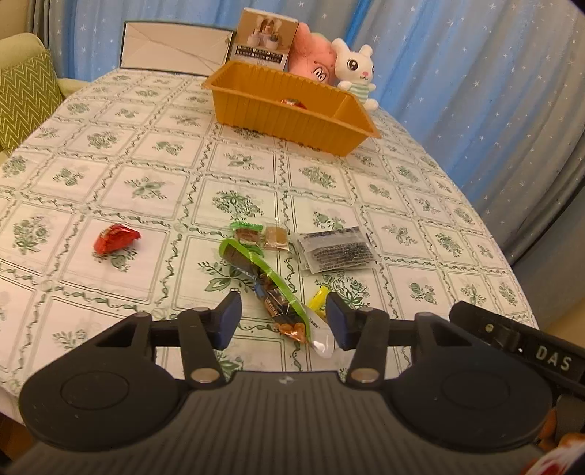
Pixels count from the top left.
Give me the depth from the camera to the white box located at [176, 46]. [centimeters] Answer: 48.9 cm
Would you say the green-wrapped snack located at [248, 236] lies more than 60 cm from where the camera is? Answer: nope
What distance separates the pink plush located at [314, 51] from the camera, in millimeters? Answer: 570 mm
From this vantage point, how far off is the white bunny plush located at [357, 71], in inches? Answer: 22.4 in
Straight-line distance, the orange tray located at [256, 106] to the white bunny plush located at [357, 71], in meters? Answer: 0.367 m
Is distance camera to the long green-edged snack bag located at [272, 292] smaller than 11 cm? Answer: nope
